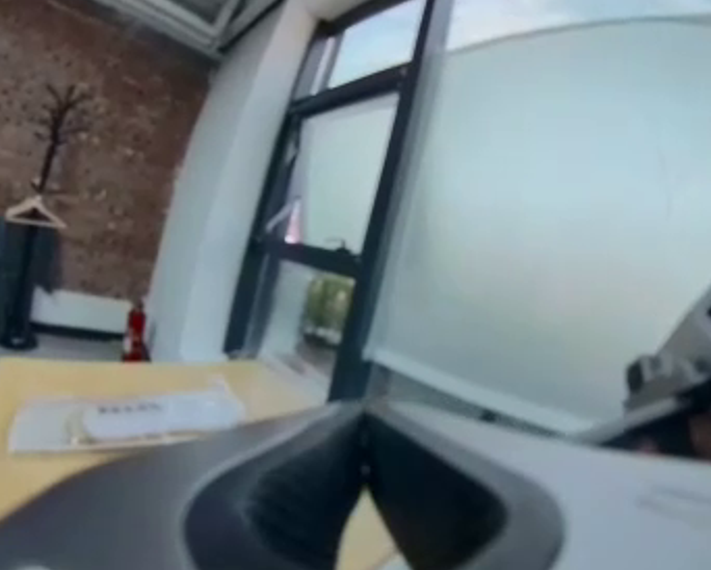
Query: What's the as-the-crow-flies distance from the spot at (603, 398) to the spot at (107, 40)? [m]
Result: Somewhere around 3.47 metres.
Query: How far away from the viewer does the spot at (603, 398) sit? [m]
Result: Maybe 0.67 metres.
Query: If I drew a straight line from the spot at (362, 333) to the spot at (177, 28), how long would it be? [m]
Result: I get 2.61 metres.
Query: how far away is the spot at (556, 167) from the camera in this shot
[m]
Result: About 0.79 metres from the camera.
Query: How far away does the spot at (142, 165) sit from the point where this was shot? [m]
Result: Its depth is about 2.10 metres.
